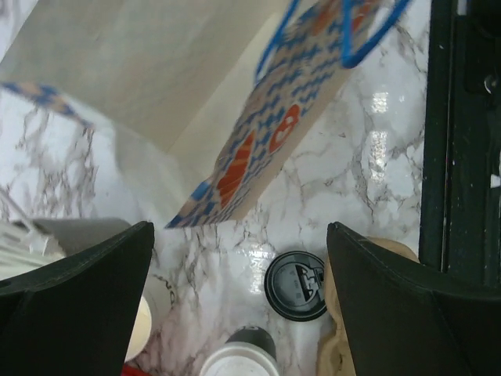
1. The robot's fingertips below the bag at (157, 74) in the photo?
Yes.
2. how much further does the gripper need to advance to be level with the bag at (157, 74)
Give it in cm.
Around 21.7 cm.
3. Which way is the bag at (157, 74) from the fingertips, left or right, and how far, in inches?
3.6 in to the left.
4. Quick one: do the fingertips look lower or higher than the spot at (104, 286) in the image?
Higher.
